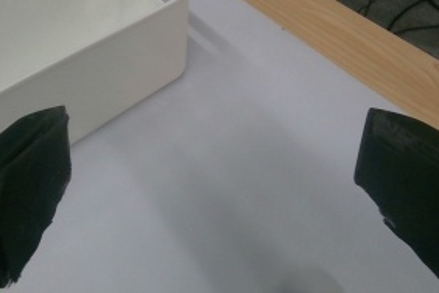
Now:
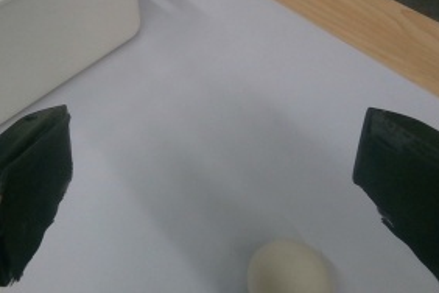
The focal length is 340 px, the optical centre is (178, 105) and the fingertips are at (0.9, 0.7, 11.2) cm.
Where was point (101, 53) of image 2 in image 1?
[149, 92]
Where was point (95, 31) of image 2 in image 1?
[147, 74]
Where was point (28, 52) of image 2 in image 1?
[89, 94]
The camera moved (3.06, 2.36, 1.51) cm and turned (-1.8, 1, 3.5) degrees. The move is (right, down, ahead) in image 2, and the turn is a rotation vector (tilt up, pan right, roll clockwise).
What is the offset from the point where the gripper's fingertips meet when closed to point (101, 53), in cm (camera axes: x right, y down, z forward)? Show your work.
In image 1: (149, 92)
Lens distortion: small
Corrected for the turn = (149, 92) rotated by (1.8, -1, -3.5) degrees = (142, 83)
Shift in x = 142 − 101 = 41 px
Pixels from centre = 142 − 178 = -36 px
Depth = (focal length × move right − pixels from centre × move ahead) ÷ shift = (340 × 3.06 − (-36) × 1.51) ÷ 41 = (1040.4 − (-54.36)) ÷ 41 = 1094.76 ÷ 41 = 26.7 cm
Right of the camera = (x − centre x) × depth ÷ focal length = (101 − 178) × 26.7 ÷ 340 = -6.0 cm
Down from the camera = (y − centre y) × depth ÷ focal length = (53 − 105) × 26.7 ÷ 340 = -4.1 cm
From the fingertips = (right, down, depth) − fingertips = (-6.0, -4.1, 26.7) − (0.9, 0.7, 11.2) = (-6.9, -4.8, 15.5) cm
Between the fingers? no
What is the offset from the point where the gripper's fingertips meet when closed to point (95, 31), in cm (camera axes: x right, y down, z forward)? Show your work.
In image 1: (147, 74)
Lens distortion: small
Corrected for the turn = (147, 74) rotated by (1.8, -1, -3.5) degrees = (139, 65)
Shift in x = 139 − 95 = 44 px
Pixels from centre = 139 − 178 = -39 px
Depth = (focal length × move right − pixels from centre × move ahead) ÷ shift = (340 × 3.06 − (-39) × 1.51) ÷ 44 = (1040.4 − (-58.89)) ÷ 44 = 1099.29 ÷ 44 = 25.0 cm
Right of the camera = (x − centre x) × depth ÷ focal length = (95 − 178) × 25.0 ÷ 340 = -6.1 cm
Down from the camera = (y − centre y) × depth ÷ focal length = (31 − 105) × 25.0 ÷ 340 = -5.4 cm
From the fingertips = (right, down, depth) − fingertips = (-6.1, -5.4, 25.0) − (0.9, 0.7, 11.2) = (-7.0, -6.1, 13.8) cm
Between the fingers? no
